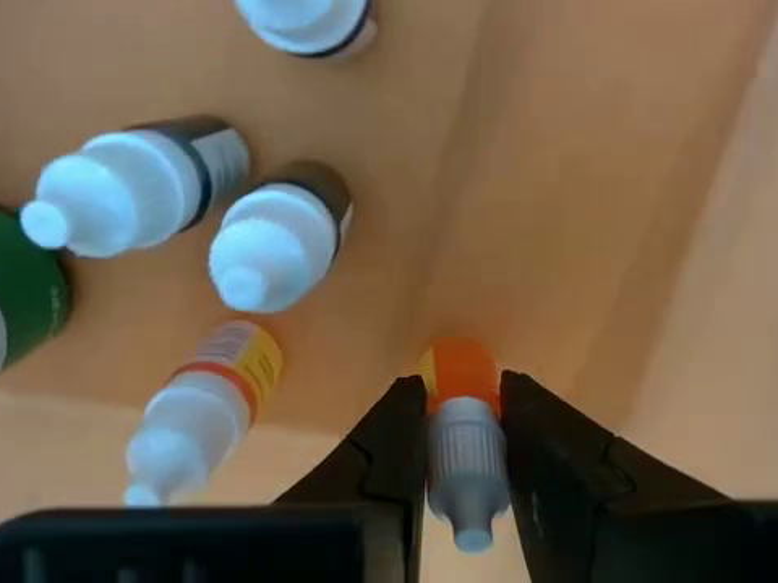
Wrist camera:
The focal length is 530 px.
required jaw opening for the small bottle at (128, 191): 18 millimeters
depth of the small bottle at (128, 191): 76 millimeters
